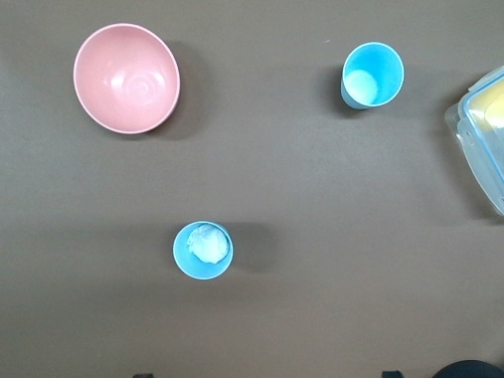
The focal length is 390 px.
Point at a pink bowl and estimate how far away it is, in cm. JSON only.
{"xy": [126, 77], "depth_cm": 52.2}
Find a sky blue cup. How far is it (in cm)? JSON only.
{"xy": [374, 67], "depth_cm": 52.0}
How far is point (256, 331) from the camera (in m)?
0.598
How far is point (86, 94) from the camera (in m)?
0.494
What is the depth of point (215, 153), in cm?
55.6
